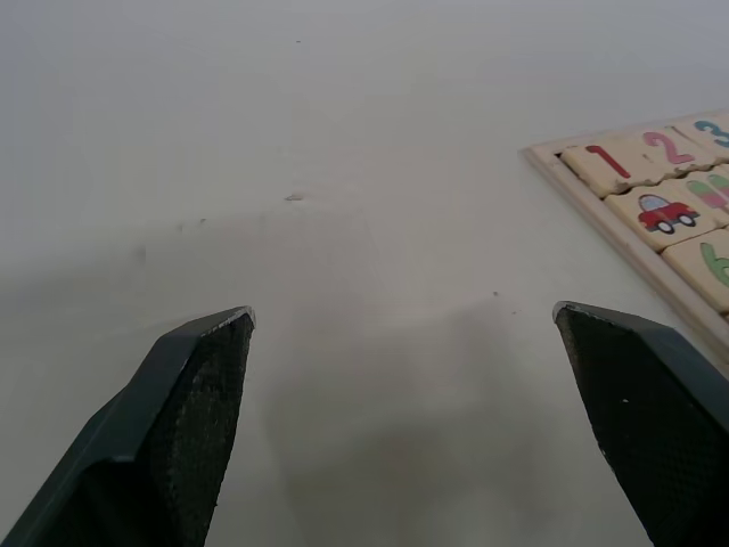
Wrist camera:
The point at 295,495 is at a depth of nine centimetres.
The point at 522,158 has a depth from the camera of eighteen centimetres.
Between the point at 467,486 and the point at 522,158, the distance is thirteen centimetres.
